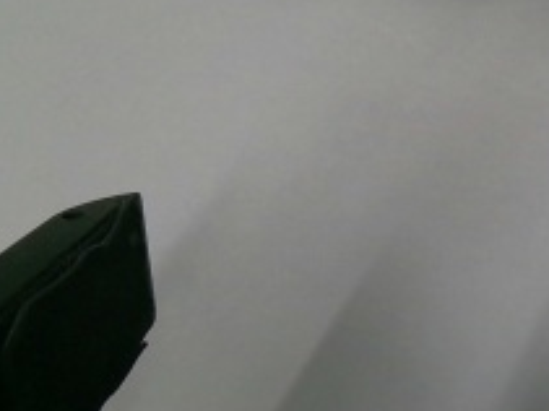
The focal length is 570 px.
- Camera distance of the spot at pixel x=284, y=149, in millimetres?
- 159 millimetres
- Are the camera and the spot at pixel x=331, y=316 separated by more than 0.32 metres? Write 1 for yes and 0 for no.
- 0
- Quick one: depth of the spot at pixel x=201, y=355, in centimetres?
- 13.9 centimetres
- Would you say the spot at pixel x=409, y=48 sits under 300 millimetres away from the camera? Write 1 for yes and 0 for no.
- 1
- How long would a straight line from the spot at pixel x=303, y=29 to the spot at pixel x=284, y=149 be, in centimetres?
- 4.4 centimetres
